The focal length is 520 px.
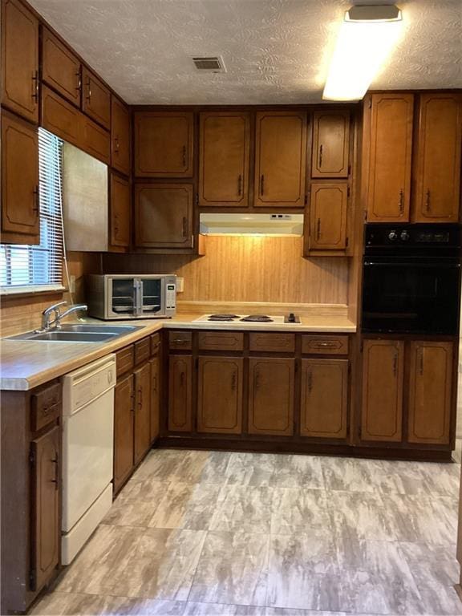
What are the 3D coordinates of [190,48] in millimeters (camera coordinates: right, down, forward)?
(-220, -1408, 2809)

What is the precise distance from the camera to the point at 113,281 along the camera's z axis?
142 inches

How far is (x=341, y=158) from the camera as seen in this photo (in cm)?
379

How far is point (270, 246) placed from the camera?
4.25 metres

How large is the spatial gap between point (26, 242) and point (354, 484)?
2.34 m

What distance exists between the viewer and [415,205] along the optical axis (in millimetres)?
3473

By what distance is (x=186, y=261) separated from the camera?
14.1 feet

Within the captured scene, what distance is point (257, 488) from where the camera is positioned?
312 cm

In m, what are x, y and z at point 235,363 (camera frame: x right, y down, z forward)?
(0.03, 0.40, 3.68)

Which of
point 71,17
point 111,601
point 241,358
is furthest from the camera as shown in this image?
point 241,358

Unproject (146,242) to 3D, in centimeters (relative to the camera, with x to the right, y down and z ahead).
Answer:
(-65, -50, 399)

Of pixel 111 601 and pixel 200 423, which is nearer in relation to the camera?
pixel 111 601

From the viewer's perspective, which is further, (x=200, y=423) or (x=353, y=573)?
(x=200, y=423)

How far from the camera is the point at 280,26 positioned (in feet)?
8.32

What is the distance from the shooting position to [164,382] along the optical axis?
375 centimetres

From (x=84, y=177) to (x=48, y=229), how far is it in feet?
1.51

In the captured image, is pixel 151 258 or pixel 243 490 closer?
pixel 243 490

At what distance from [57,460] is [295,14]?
2.24 metres

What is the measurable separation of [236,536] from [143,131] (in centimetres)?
289

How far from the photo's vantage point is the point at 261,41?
2695 mm

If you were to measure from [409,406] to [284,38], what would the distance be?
2439 mm

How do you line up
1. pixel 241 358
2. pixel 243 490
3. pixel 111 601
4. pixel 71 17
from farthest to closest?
1. pixel 241 358
2. pixel 243 490
3. pixel 71 17
4. pixel 111 601

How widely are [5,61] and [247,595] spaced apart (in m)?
2.42
